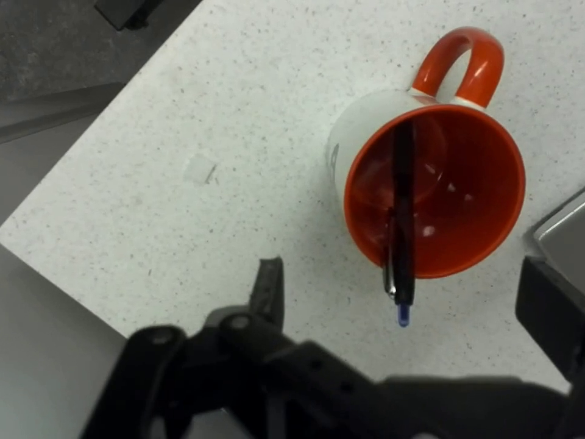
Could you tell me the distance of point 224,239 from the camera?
311 mm

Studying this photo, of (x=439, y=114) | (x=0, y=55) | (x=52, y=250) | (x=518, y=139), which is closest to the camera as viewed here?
(x=439, y=114)

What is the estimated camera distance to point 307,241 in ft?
1.021

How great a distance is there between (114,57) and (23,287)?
894 millimetres

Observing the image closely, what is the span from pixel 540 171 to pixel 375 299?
5.66 inches

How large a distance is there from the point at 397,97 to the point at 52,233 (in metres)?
0.243

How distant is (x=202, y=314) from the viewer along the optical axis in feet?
1.086

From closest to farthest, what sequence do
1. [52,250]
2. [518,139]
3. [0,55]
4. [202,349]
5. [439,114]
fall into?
[202,349] → [439,114] → [518,139] → [52,250] → [0,55]

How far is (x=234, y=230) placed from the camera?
309mm

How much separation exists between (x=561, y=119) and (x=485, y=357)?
7.25 inches

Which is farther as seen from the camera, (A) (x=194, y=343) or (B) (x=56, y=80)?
(B) (x=56, y=80)

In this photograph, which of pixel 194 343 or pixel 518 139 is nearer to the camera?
pixel 194 343

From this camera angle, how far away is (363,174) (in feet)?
0.912

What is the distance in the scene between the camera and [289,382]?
0.288 ft

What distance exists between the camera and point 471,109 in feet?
0.614

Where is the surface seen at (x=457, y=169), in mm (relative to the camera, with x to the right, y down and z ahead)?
(97, -30, 259)

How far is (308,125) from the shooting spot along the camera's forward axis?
285 millimetres

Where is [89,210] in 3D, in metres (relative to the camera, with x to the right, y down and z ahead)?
(-0.135, -0.006, 0.306)

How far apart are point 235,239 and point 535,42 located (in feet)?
0.749

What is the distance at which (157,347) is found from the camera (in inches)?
4.13

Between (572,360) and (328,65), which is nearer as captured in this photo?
(572,360)

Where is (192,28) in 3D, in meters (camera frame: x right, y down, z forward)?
(-0.059, -0.113, 0.267)

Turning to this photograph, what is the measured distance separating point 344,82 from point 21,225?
0.234m
